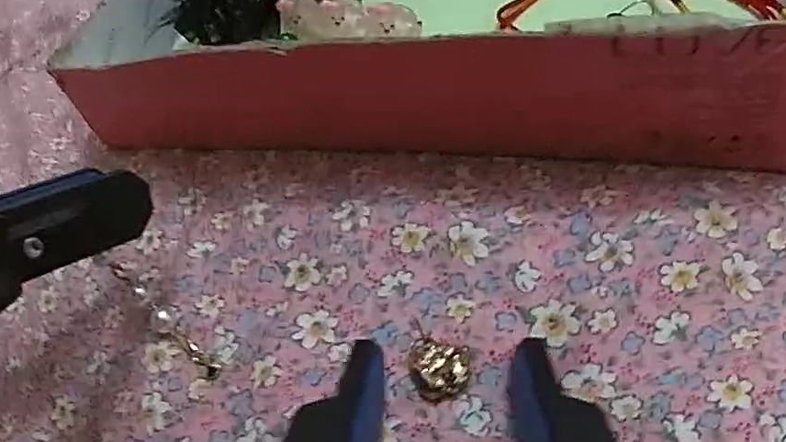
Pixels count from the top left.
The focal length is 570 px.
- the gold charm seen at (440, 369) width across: 15 millimetres.
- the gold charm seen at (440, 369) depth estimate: 121 millimetres.
